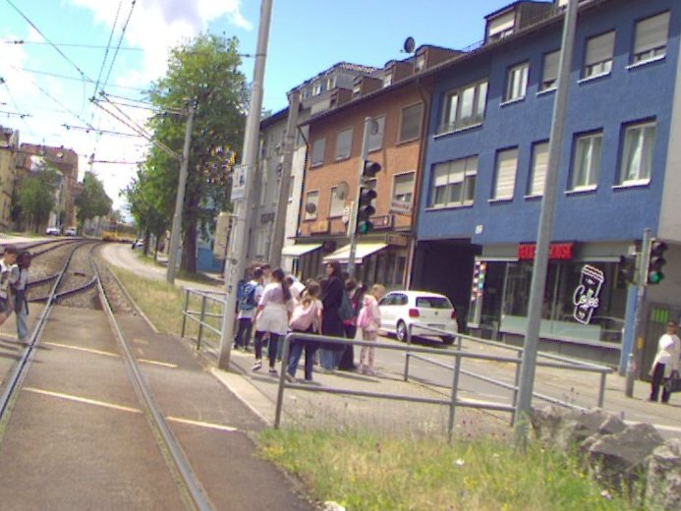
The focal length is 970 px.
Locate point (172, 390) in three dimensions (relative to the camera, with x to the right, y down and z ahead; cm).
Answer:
(-199, 154, 1125)

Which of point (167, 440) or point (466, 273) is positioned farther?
point (466, 273)

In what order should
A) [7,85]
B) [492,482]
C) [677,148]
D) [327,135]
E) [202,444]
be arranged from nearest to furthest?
[492,482] → [202,444] → [677,148] → [7,85] → [327,135]

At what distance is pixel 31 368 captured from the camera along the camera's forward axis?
37.8 ft

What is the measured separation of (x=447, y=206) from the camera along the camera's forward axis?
3700cm

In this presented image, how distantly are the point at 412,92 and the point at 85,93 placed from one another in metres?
15.2

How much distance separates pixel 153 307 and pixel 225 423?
15.9 m

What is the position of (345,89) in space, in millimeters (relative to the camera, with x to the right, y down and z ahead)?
(111, -8294, 51404)

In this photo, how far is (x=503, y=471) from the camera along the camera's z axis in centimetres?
772

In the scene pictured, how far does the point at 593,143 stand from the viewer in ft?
95.9

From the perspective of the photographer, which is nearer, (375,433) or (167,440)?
(167,440)

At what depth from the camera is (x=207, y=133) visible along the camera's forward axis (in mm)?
58863

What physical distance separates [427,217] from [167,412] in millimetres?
29453

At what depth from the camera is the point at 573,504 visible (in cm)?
668

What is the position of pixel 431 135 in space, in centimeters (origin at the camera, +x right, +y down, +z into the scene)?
(343, -453, 3916)

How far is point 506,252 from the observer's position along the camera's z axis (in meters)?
33.2

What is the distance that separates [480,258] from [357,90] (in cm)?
1737

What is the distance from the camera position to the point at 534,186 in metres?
31.6

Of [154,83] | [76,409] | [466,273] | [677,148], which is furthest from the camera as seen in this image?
[154,83]

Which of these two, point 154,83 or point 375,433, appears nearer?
point 375,433

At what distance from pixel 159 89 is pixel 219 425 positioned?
57.0 meters

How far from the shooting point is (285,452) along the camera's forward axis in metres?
8.00

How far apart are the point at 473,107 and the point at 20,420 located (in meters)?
33.5
